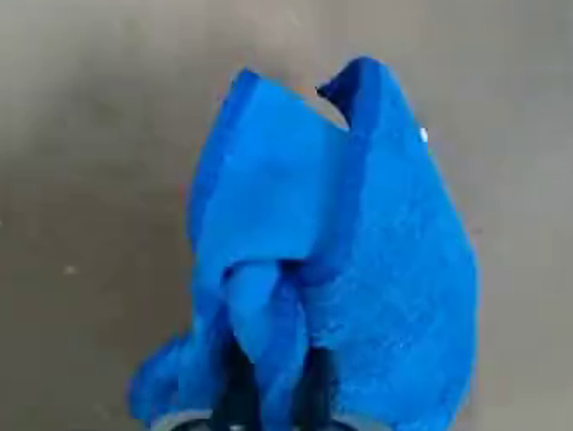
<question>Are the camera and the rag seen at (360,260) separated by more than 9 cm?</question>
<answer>yes</answer>
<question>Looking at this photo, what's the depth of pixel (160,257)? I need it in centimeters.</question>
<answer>around 20.2 cm</answer>
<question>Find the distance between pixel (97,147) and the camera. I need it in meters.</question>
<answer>around 0.192 m</answer>
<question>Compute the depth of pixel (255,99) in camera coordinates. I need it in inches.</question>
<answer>around 5.8 in</answer>
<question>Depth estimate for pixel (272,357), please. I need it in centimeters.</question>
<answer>around 14.0 cm</answer>
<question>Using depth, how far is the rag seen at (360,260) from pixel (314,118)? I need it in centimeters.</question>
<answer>around 3.3 cm</answer>
